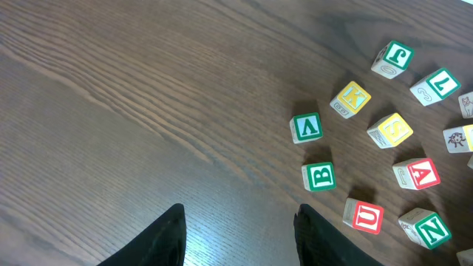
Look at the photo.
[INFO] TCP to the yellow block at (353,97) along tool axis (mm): 204
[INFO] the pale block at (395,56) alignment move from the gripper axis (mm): right by 190; up by 29
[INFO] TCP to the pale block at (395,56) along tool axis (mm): 230
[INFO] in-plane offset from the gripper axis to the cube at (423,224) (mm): right by 202; down by 132
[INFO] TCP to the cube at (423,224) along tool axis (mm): 119
